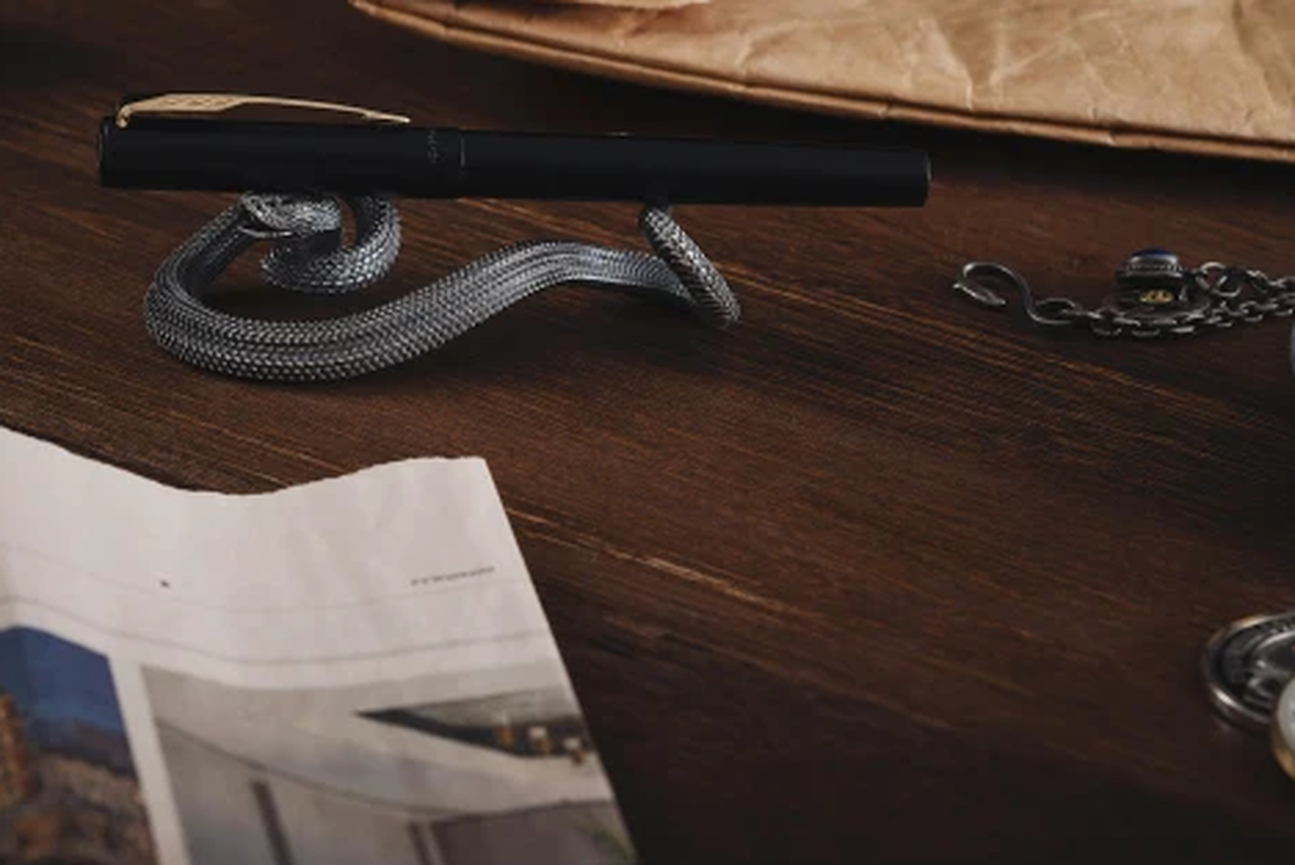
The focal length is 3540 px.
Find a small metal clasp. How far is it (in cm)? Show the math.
Position in the image: (1028, 308)
Edge pixels: (959, 272), (1075, 321)
Span in pixels = sqrt((1075 - 959)^2 + (321 - 272)^2) = 126 px
True span ≈ 2.2 cm
Depth = focal length * true span / span in pixels = 3540 * 2.2 / 126 = 61.8 cm
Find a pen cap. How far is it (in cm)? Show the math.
Position in the image: (280, 158)
Edge pixels: (100, 153), (459, 161)
Span in pixels = sqrt((459 - 100)^2 + (161 - 153)^2) = 359 px
True span ≈ 5.9 cm
Depth = focal length * true span / span in pixels = 3540 * 5.9 / 359 = 58.2 cm
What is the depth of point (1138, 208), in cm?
65.3
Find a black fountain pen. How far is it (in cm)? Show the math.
Position in the image: (481, 161)
Edge pixels: (100, 145), (929, 178)
Span in pixels = sqrt((929 - 100)^2 + (178 - 145)^2) = 830 px
True span ≈ 13.6 cm
Depth = focal length * true span / span in pixels = 3540 * 13.6 / 830 = 58.0 cm
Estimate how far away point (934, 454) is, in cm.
57.4
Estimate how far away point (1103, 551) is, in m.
0.553
